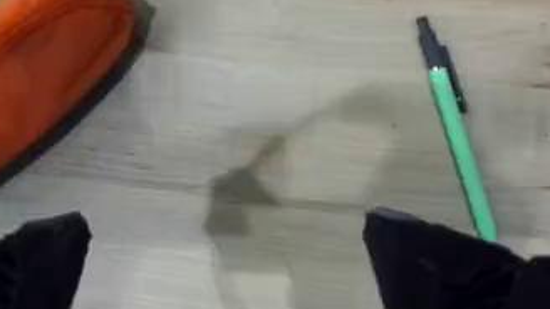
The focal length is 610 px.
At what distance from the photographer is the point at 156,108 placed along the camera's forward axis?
1.325 ft

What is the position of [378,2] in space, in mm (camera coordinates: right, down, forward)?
(63, -94, 395)

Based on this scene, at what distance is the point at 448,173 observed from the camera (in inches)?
15.52

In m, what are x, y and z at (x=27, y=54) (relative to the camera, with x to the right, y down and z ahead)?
(-0.136, -0.055, 0.330)

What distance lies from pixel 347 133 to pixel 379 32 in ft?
0.21

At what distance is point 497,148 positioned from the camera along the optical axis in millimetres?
392

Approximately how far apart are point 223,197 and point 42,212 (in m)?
0.13

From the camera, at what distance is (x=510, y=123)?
39.2 cm

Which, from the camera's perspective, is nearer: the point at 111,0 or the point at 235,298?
the point at 111,0

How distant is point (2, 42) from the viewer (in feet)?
1.04

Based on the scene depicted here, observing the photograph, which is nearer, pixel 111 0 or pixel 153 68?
pixel 111 0

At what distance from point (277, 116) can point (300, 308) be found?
12.6 cm

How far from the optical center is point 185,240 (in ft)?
1.33

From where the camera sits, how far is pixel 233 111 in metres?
0.40

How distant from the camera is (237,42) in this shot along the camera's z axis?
1.313 ft

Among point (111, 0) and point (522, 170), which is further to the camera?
point (522, 170)

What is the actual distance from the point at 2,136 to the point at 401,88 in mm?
248

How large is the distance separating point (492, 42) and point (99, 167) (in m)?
0.26

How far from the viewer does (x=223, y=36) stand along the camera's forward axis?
0.40 metres

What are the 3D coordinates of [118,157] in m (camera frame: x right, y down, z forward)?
(-0.106, 0.002, 0.406)

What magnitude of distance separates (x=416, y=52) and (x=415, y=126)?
46mm
